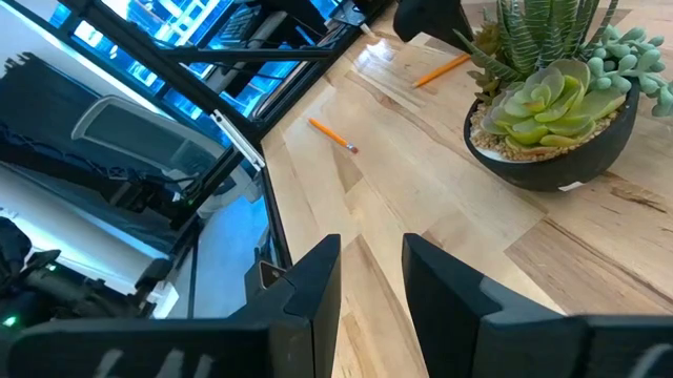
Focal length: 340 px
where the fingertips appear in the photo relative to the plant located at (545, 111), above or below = below
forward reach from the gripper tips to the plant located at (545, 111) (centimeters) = 10.4
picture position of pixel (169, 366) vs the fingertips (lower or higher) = lower
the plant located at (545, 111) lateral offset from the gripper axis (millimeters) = 107 to the right
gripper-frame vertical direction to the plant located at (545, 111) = up
